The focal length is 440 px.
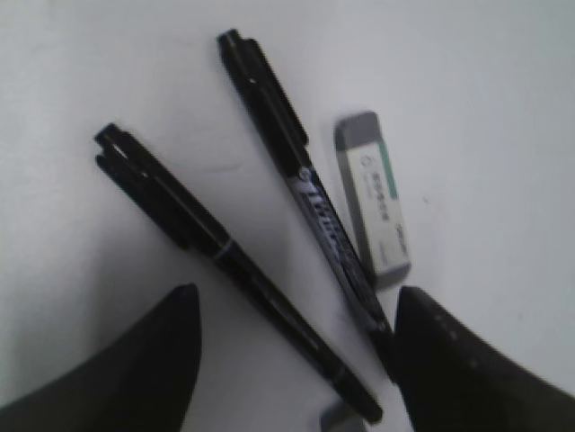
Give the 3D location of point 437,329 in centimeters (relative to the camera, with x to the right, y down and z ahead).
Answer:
(3.1, 2.7, 9.3)

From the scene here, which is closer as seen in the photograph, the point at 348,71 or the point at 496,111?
the point at 348,71

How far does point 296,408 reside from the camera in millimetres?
162

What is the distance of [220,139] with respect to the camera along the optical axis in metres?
0.14

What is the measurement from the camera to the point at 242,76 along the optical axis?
13.9cm

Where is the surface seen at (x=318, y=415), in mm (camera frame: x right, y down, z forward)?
(12, 80, 166)

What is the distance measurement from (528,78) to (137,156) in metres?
0.16

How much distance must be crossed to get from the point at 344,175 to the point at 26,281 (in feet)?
0.34

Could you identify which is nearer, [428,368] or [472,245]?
[428,368]

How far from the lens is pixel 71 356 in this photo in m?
0.14

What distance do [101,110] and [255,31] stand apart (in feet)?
0.18

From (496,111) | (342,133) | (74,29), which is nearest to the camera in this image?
(74,29)

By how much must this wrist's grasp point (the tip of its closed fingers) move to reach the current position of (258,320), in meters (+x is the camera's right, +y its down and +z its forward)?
(-0.013, 0.007, 0.035)

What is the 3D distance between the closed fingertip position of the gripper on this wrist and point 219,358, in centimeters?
4.5

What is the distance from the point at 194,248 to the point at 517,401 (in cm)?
10.1

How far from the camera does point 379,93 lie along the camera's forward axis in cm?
16.2

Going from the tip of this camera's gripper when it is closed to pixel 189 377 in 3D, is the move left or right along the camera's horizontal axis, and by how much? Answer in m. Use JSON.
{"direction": "left", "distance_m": 0.027}

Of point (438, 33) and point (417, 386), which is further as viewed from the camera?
point (438, 33)

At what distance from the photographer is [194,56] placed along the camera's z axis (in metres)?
0.14

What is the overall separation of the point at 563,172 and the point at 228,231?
0.15 metres

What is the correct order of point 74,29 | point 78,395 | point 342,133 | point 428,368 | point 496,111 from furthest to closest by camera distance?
point 496,111
point 342,133
point 74,29
point 428,368
point 78,395

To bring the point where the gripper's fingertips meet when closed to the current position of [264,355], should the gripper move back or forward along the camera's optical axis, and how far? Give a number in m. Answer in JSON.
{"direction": "forward", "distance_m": 0.037}

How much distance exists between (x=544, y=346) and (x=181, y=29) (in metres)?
0.20

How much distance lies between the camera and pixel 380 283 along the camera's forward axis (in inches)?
6.33

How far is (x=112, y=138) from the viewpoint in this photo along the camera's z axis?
0.418 feet

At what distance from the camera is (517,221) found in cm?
18.8

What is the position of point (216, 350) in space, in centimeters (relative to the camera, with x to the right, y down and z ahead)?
(-2.4, 5.1, 15.1)
